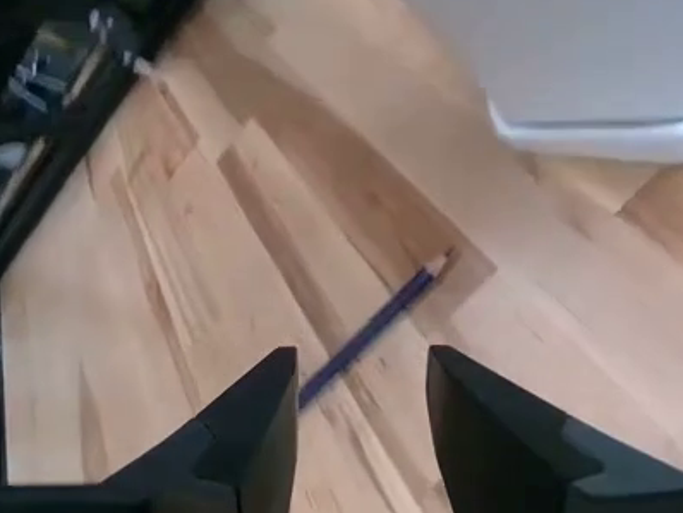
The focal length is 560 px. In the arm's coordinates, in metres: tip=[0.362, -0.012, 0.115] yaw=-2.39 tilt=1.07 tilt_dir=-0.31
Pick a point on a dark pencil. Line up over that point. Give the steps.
Dark pencil: pixel (417, 283)
Going straight down, the gripper lands at: (589, 459)
Offset right in the picture ≈ -0.053 m
Offset up in the picture ≈ 0.084 m
Picture right, in the arm's axes = (cos(yaw), sin(yaw)) = (cos(-2.39), sin(-2.39)) = (-0.731, -0.683)
Picture up, in the arm's axes = (-sin(yaw), cos(yaw)) = (0.683, -0.731)
Move = offset right × picture right + offset up × picture up = -0.053 × (-0.731, -0.683) + 0.084 × (0.683, -0.731) = (0.096, -0.025) m
Goal = tip + move = (0.362, -0.012) + (0.096, -0.025) = (0.458, -0.037) m
Distance to move = √(0.096² + (-0.025)²) = 0.099 m
Lined up before moving (within 0.02 m)? 0.099 ≥ 0.02, so no
